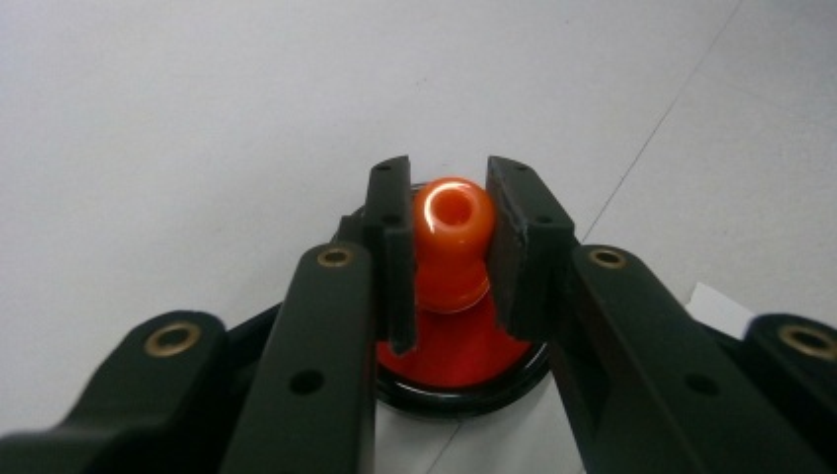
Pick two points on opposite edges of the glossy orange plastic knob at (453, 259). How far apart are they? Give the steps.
Actual span: about 3.1 cm
Opposite edges: (453, 178), (453, 311)
Span in the image = 311 - 178 = 133 px
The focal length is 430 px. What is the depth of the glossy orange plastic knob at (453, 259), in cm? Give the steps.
Depth = focal length * actual span / span in the image = 430 * 3.1 / 133 = 10.0 cm
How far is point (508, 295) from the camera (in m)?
0.085
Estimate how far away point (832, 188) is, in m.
0.153
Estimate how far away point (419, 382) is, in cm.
10.2
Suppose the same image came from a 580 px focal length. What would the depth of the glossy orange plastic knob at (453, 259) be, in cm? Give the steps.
Depth = focal length * actual span / span in the image = 580 * 3.1 / 133 = 13.5 cm
